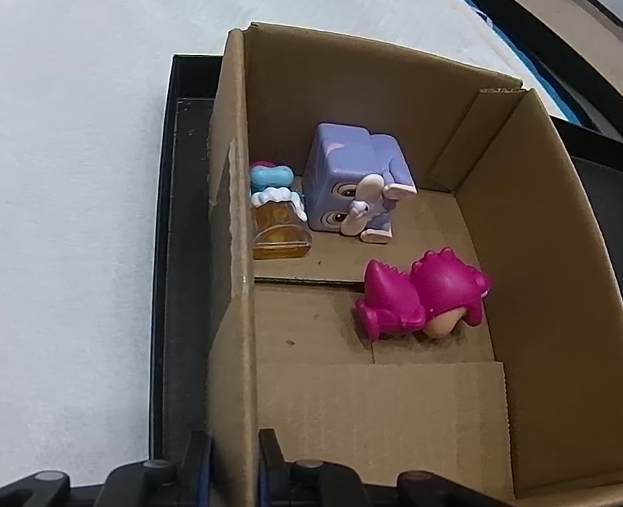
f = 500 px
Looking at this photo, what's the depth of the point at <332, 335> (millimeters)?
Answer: 228 millimeters
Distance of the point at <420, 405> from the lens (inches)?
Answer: 8.4 inches
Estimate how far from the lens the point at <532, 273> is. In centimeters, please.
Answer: 22.0 centimeters
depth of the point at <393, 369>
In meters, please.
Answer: 0.218 meters
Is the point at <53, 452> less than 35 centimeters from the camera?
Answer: Yes
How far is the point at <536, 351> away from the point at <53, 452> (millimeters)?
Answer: 221 millimeters
